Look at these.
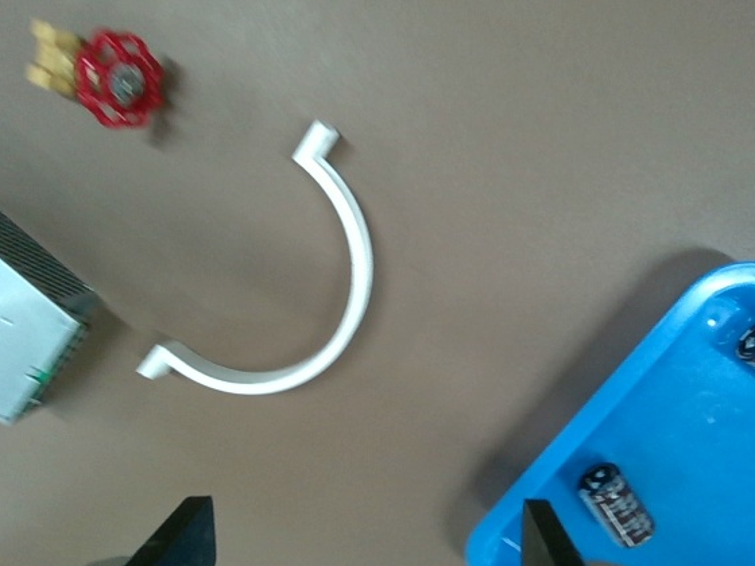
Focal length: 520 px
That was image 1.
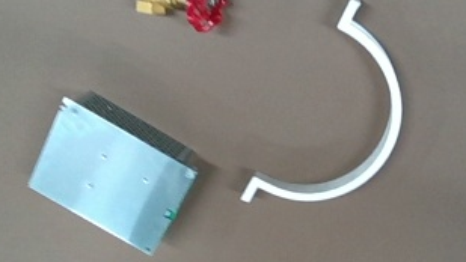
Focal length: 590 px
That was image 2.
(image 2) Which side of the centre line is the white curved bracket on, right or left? Right
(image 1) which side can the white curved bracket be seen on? Left
